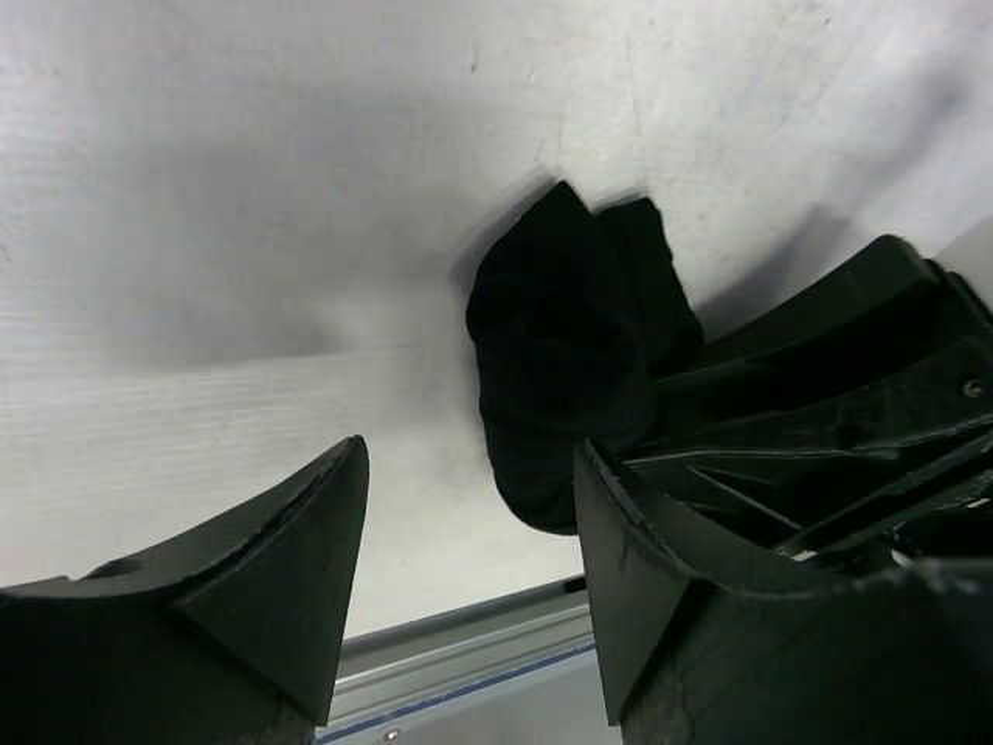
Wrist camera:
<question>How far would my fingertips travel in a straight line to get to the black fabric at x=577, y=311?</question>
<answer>52 millimeters in a straight line.</answer>
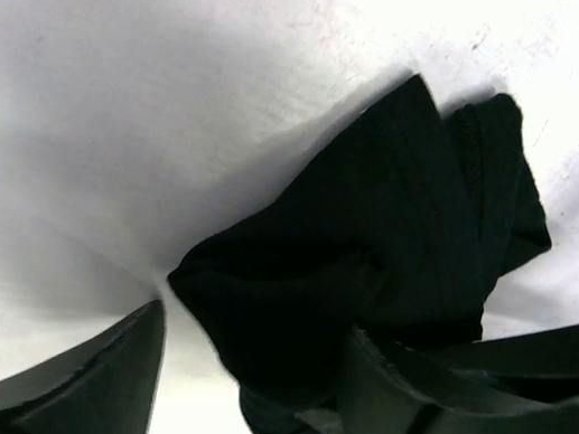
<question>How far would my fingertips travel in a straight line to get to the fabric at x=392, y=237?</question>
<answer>53 millimeters in a straight line.</answer>
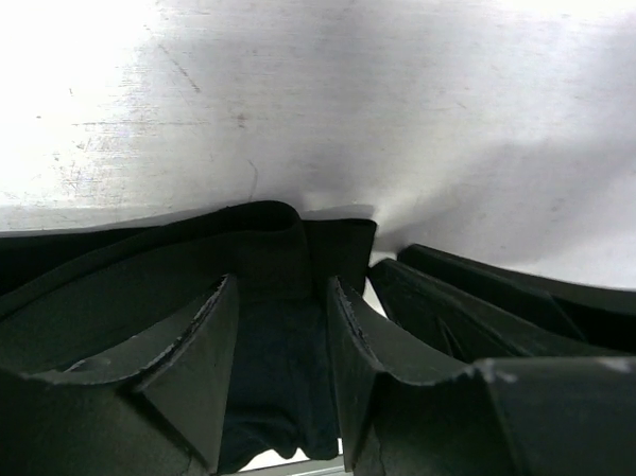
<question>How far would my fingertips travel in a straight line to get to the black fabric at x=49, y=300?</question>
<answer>78 millimeters in a straight line.</answer>
